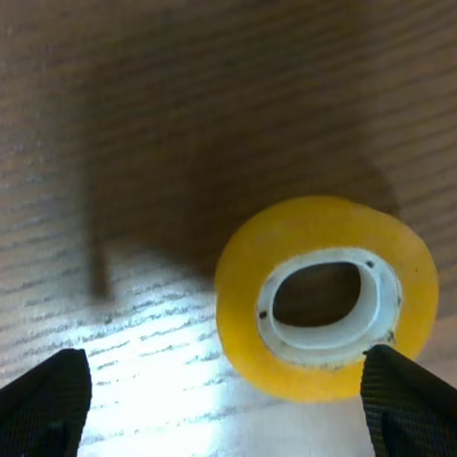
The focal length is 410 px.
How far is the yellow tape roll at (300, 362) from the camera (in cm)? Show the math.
Physical span ≈ 5.8 cm
Edge pixels: (217, 298), (437, 298)
Span in the image = 437 − 217 = 220 px
Distance from the camera = focal length × physical span / span in the image = 410 × 5.8 / 220 = 10.8 cm
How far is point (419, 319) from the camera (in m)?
0.109
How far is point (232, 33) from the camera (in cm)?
10.6
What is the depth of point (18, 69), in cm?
10.5
